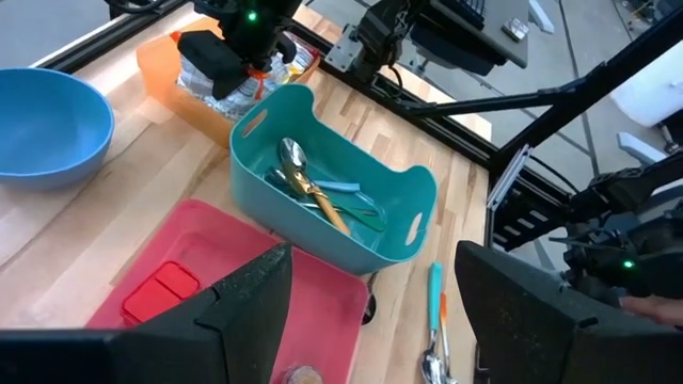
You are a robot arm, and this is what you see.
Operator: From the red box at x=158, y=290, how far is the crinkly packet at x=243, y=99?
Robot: about 28.3 cm
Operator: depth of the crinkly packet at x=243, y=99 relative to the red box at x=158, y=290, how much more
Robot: about 16.6 cm
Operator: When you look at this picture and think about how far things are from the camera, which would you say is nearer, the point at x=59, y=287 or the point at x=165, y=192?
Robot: the point at x=59, y=287
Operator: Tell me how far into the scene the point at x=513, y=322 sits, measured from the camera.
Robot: about 7.6 cm
